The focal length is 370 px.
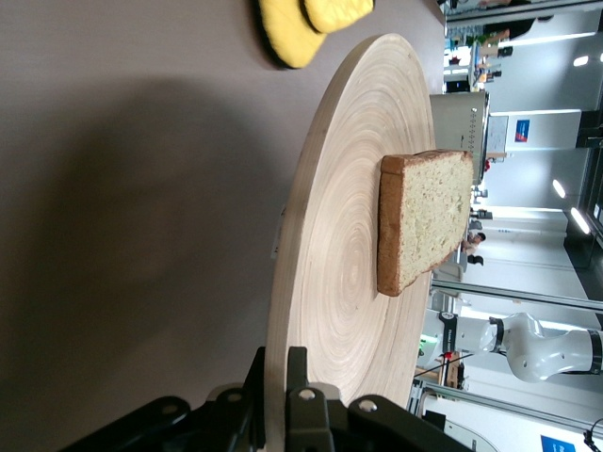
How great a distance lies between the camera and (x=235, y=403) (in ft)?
0.38

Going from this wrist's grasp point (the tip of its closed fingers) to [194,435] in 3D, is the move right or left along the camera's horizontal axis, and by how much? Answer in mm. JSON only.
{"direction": "left", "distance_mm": 18}

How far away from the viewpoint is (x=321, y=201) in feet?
0.63

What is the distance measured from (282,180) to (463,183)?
0.17m

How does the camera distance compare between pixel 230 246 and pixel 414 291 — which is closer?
pixel 230 246

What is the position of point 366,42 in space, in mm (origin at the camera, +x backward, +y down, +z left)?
(-178, -92, -31)

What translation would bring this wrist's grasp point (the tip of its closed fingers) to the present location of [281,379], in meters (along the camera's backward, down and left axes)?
(0.040, -0.011, -0.002)

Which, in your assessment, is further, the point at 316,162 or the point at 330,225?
the point at 330,225

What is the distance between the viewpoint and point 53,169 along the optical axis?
0.16 meters

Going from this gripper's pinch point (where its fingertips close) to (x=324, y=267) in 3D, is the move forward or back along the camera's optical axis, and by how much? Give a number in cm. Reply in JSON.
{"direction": "forward", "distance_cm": 4.4}

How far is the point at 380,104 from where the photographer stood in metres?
0.23

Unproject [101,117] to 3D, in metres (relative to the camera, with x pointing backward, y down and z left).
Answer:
(-0.175, -0.055, 0.098)

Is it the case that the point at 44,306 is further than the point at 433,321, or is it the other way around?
the point at 433,321

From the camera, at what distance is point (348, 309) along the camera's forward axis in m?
0.25

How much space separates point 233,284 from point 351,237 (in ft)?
0.34

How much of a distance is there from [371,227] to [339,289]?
0.07m

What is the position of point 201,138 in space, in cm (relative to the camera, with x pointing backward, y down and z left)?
(-23.9, -6.0, 6.8)

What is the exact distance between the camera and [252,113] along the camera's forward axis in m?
0.29

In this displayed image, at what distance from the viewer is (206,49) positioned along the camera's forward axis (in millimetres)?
237

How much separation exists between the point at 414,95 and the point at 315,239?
0.15m

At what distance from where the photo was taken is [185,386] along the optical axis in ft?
0.80

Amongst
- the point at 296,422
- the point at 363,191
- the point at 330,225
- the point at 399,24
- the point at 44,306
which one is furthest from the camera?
the point at 399,24

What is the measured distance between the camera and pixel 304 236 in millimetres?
129

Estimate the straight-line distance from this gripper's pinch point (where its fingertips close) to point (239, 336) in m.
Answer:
0.14

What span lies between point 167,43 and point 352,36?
34.7cm

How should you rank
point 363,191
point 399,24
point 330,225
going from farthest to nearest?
point 399,24
point 363,191
point 330,225
